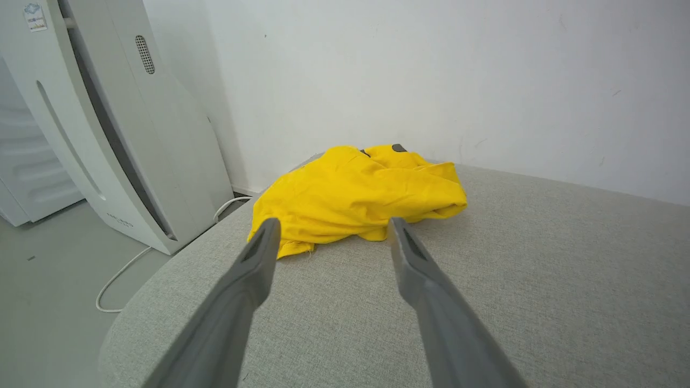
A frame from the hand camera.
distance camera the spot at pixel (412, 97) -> 61.8 cm, roughly.
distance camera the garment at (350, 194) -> 27.2 cm, roughly.
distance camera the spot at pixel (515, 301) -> 21.9 cm, roughly.
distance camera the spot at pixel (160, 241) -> 82.6 cm, roughly.
